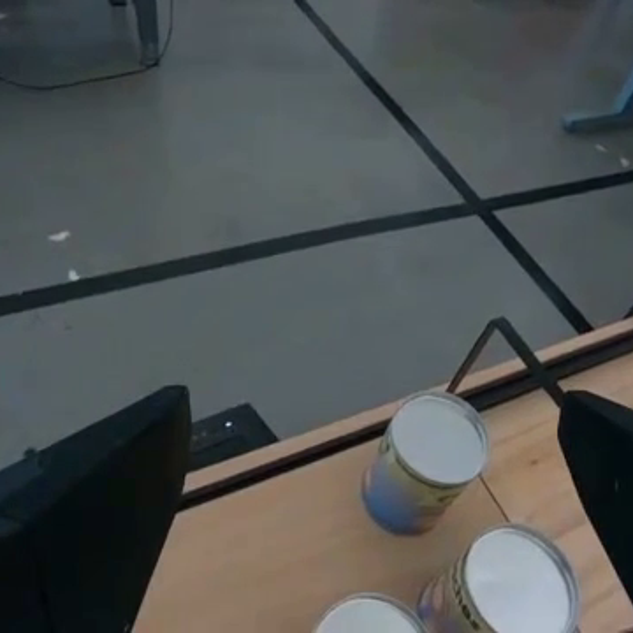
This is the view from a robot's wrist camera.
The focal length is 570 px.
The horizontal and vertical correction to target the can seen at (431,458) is two inches right and six inches down.
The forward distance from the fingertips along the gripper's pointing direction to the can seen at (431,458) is nine inches.
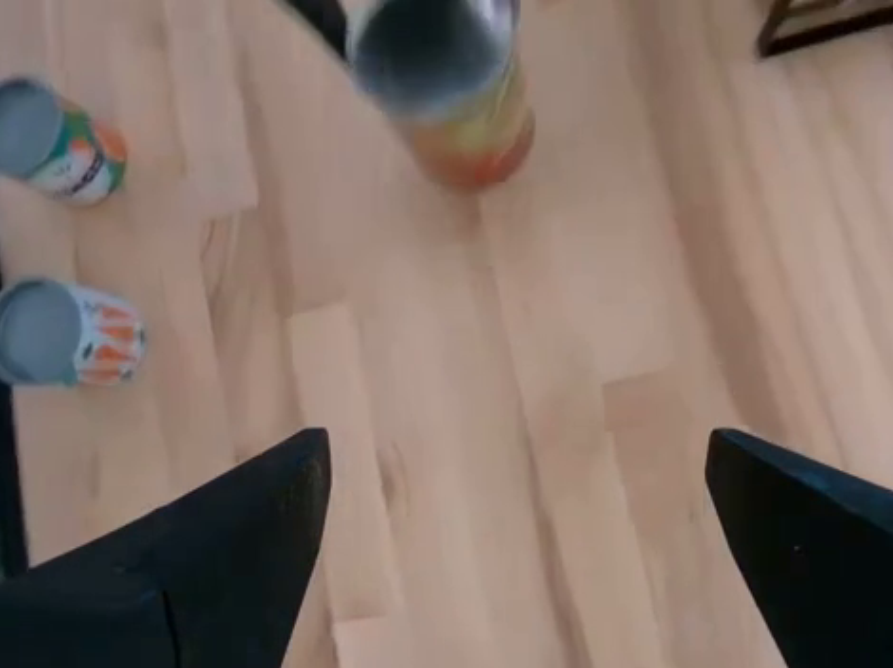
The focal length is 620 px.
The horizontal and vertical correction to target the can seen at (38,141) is eleven inches left and two inches up.
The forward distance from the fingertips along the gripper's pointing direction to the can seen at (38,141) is eleven inches.
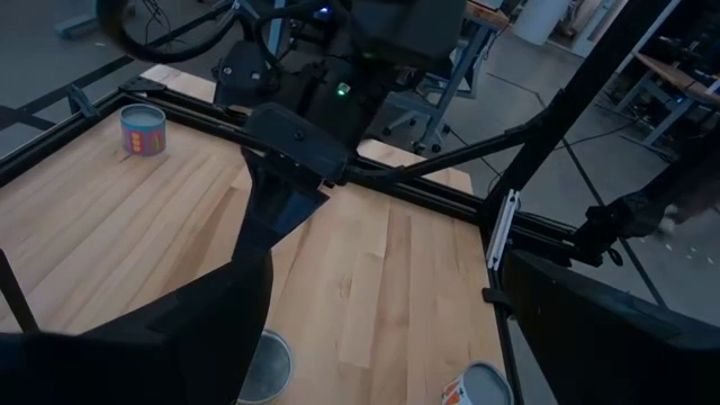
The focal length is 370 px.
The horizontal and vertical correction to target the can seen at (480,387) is five inches right and twelve inches down.
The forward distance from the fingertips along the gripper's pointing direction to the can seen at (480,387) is nine inches.
